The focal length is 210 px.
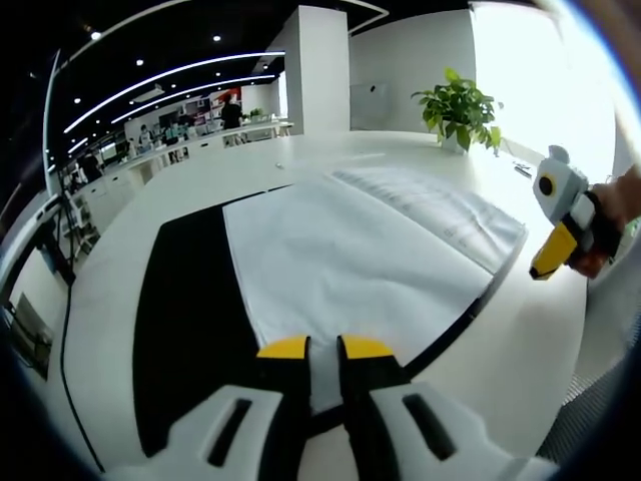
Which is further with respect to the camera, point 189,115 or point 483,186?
point 189,115

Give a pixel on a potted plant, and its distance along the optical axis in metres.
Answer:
[461, 105], 0.545 metres

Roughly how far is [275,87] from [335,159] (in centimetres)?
682.9

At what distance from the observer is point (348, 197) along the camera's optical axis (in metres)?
0.27

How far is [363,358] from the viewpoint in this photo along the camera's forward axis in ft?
0.26

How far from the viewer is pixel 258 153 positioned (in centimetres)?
62.4

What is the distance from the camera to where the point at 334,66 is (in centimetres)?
217.8

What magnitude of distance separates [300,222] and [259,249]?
0.06m

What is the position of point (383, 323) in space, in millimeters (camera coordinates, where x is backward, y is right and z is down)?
(-127, 39, 54)

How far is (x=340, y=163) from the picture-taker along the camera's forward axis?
46.2cm

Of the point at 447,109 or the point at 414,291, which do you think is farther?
the point at 447,109

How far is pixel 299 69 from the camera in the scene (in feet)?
6.78

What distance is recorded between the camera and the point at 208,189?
0.37 metres

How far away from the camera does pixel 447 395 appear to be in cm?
8.3

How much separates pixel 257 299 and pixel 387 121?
338.0 centimetres

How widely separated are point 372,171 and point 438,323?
30.5 cm

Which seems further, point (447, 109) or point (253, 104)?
point (253, 104)

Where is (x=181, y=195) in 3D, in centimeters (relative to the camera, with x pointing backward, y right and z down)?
(-36.5, -29.7, -9.3)
